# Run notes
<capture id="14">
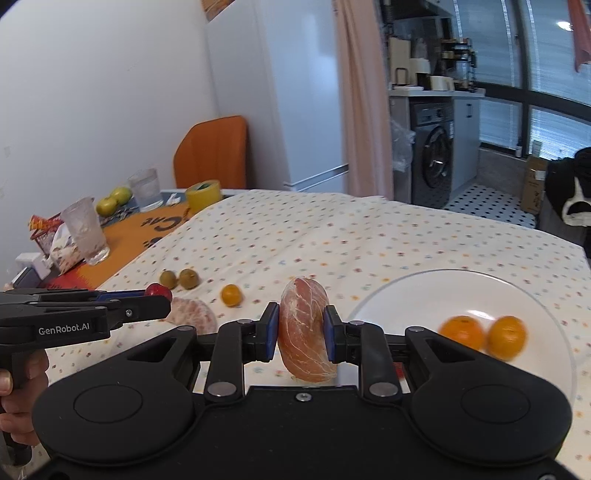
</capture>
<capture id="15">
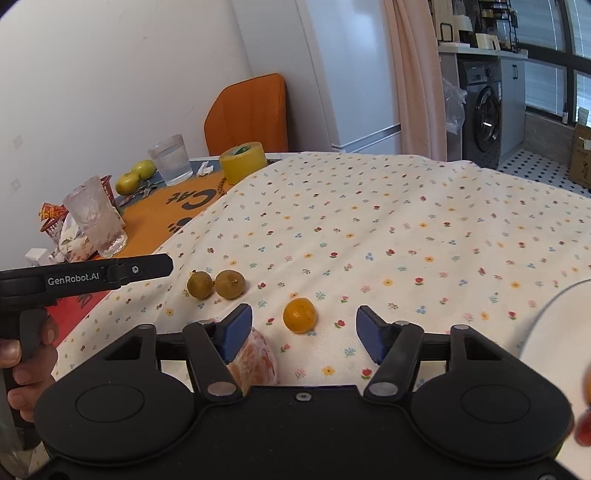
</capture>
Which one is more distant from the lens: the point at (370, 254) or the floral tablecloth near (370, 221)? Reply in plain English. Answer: The floral tablecloth near (370, 221) is the more distant one.
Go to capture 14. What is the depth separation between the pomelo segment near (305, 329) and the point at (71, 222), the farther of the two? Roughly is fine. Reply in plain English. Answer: Looks like 261 millimetres.
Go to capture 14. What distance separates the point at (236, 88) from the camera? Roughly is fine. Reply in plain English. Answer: About 1034 millimetres.
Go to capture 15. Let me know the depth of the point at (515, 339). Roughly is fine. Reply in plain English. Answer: I'd estimate 142 millimetres.
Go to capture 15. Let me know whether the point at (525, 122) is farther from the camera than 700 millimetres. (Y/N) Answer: Y.
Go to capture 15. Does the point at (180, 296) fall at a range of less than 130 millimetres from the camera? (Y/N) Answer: N.
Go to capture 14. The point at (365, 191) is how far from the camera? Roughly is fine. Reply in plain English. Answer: 1254 millimetres from the camera.
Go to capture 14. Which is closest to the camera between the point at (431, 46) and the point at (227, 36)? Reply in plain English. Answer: The nearer one is the point at (227, 36).
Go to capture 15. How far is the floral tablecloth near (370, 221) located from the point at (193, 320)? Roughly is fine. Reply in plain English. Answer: Estimated: 201 millimetres.
